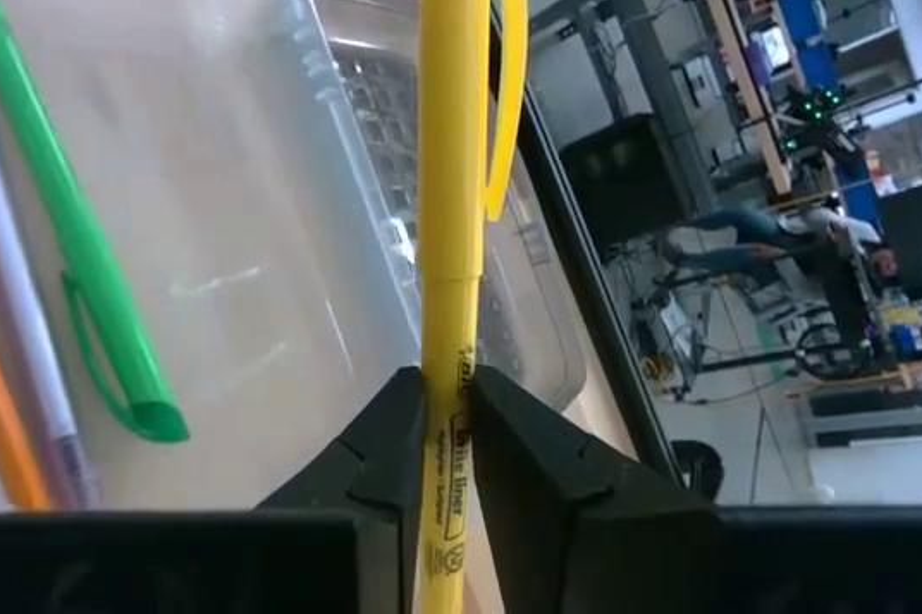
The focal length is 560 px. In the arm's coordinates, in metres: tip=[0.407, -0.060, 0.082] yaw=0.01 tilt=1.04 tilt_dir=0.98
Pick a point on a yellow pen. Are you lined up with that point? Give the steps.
Yellow pen: pixel (458, 253)
Going straight down, the gripper lands at: (227, 452)
Error right in the picture ≈ -0.021 m, ignoring height (the point only appears right of the landing spot because of the viewpoint)
Error up in the picture ≈ 0.016 m
Picture right, in the arm's axes = (cos(yaw), sin(yaw)) = (cos(0.01), sin(0.01)) = (1.000, 0.010)
Picture up, in the arm's axes = (-sin(yaw), cos(yaw)) = (-0.010, 1.000)
Move = error right × picture right + error up × picture up = -0.021 × (1.000, 0.010) + 0.016 × (-0.010, 1.000) = (-0.021, 0.016) m
Target = tip + move = (0.407, -0.060) + (-0.021, 0.016) = (0.386, -0.044) m
Length of the move = √((-0.021)² + 0.016²) = 0.026 m
Lined up (within 0.02 m)? 0.026 ≥ 0.02, so no
